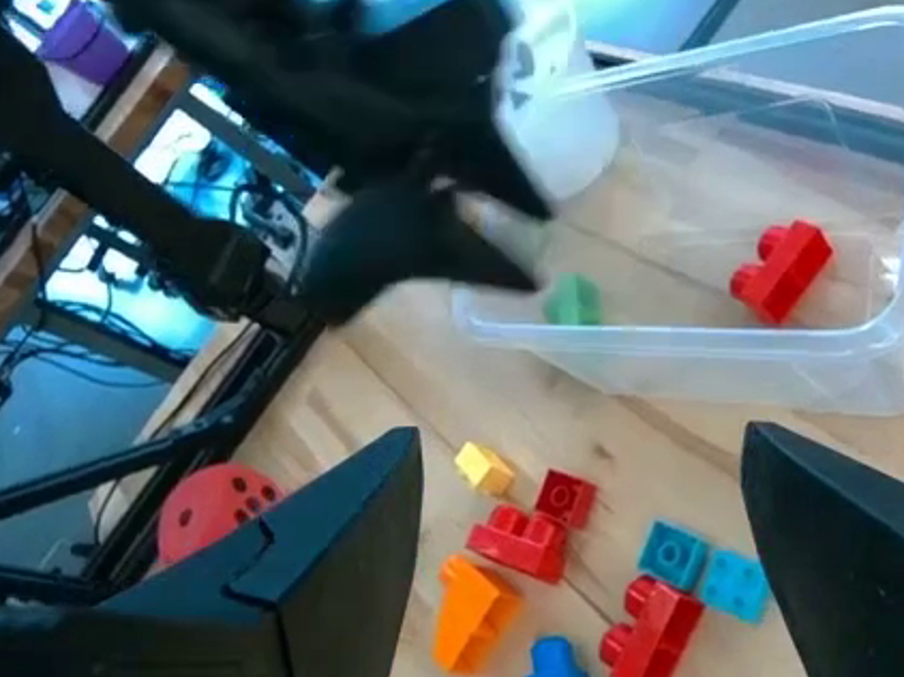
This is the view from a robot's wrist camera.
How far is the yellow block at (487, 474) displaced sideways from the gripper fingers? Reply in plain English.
For the fingers to line up with the yellow block at (487, 474), the hand should shift 4.2 cm left.
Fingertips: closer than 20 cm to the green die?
no
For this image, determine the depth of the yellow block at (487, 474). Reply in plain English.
The camera is separated from the yellow block at (487, 474) by 51.5 cm.
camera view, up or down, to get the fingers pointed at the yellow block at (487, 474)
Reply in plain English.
As shown by the wrist cam, the gripper reaches the yellow block at (487, 474) in aim by moving down.
